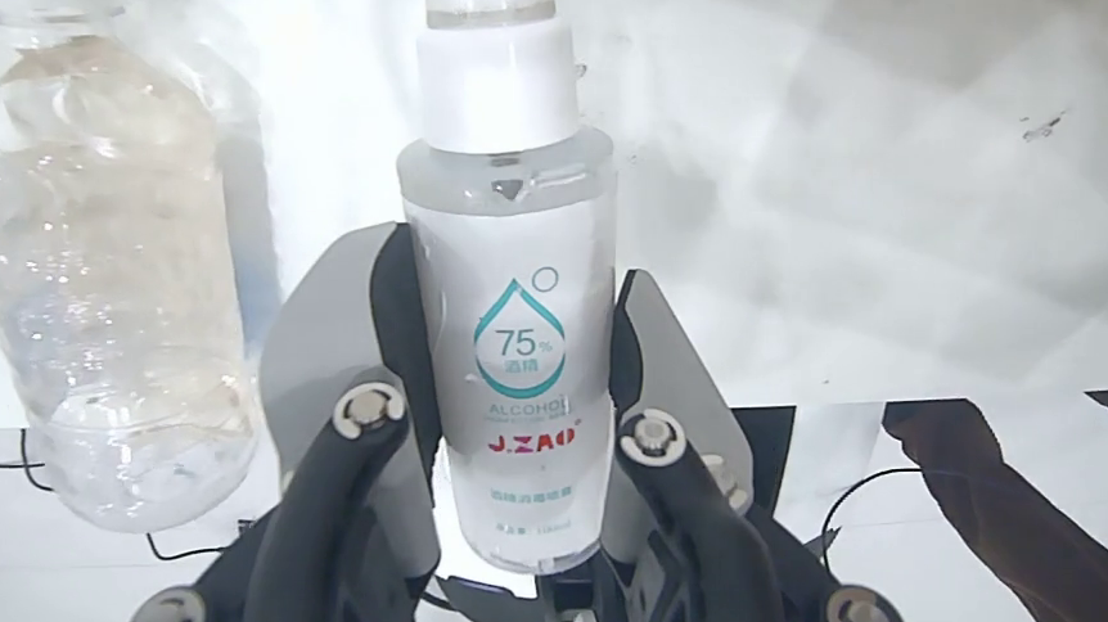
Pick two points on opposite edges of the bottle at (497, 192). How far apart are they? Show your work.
Actual size ≈ 3.7 cm
Edge pixels: (405, 208), (613, 172)
Size in pixels = √((613 - 405)² + (208 - 172)²) = 211 px
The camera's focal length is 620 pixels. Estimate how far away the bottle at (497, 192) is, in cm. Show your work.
Distance from the camera = focal length · actual size / size in pixels = 620 · 3.7 / 211 = 10.9 cm
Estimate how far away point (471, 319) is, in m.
0.11
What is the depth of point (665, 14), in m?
0.18
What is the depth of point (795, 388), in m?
0.28
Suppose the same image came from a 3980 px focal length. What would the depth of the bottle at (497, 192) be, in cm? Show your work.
Distance from the camera = focal length · actual size / size in pixels = 3980 · 3.7 / 211 = 69.8 cm
